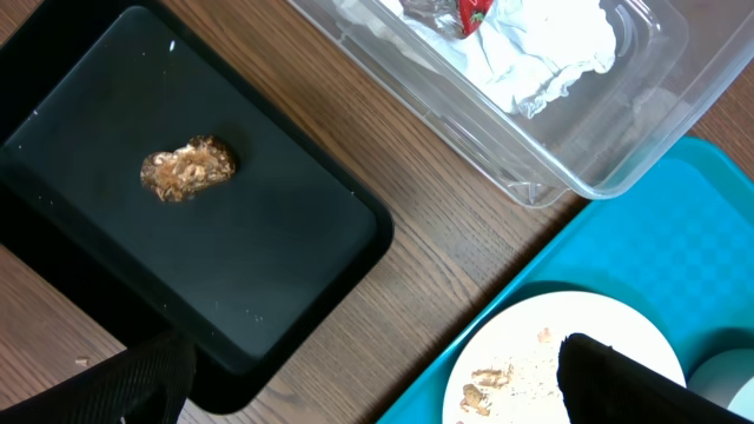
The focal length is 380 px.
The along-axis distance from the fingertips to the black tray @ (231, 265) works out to eighteen centimetres.
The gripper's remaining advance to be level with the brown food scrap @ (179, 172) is nineteen centimetres.
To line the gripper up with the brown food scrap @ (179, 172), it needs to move fourteen centimetres to the left.
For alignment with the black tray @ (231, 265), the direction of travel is left.
